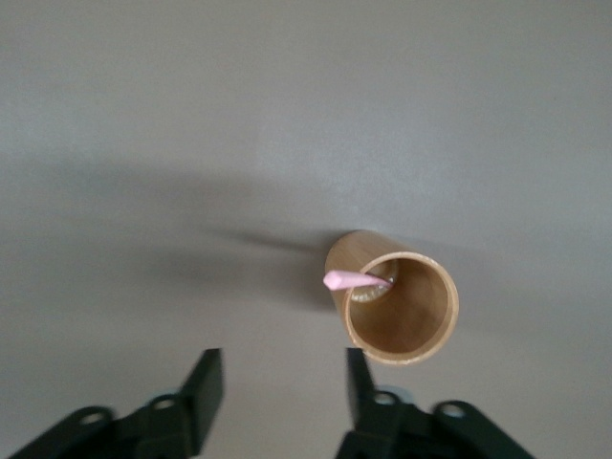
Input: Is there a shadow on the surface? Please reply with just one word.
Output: Yes
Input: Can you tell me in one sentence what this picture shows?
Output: A tan, wood-coloured cup with a slim pink object sticking out of it stands on a plain grey surface, with two black gripper fingers at the bottom of the view.
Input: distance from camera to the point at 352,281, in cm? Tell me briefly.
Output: About 25.2 centimetres from the camera.
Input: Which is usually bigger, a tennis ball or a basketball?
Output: A basketball is bigger than a tennis ball.
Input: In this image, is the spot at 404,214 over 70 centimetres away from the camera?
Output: No.
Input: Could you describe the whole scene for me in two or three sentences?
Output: The camera looks down at a smooth grey surface where a light brown, round container holds a thin pink item. Soft shadows stretch out to the left of the container. The dark fingers of a gripper reach in from the bottom edge.
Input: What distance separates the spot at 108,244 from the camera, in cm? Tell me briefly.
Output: Roughly 35.7 centimetres from the viewpoint.
